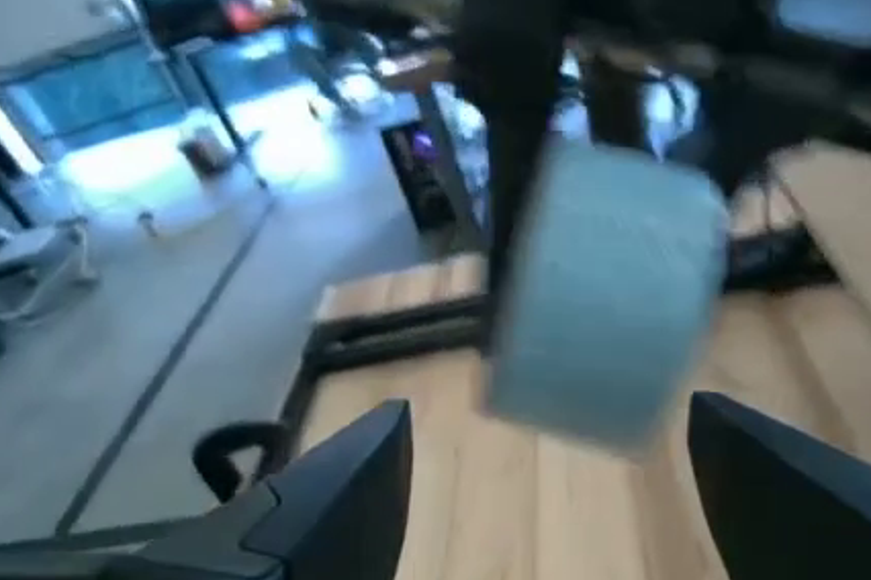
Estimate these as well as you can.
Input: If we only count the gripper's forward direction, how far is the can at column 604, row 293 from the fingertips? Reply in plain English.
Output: The along-axis distance from the fingertips to the can at column 604, row 293 works out to 13 mm.
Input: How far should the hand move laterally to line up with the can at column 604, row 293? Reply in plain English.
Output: Lining my fingers up with the can at column 604, row 293 takes a sideways move of 10 mm to the right.
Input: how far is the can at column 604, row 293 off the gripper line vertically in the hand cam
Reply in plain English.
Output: The TCP, moving up or down in the tool frame to center on the can at column 604, row 293, needs to go 19 mm up.
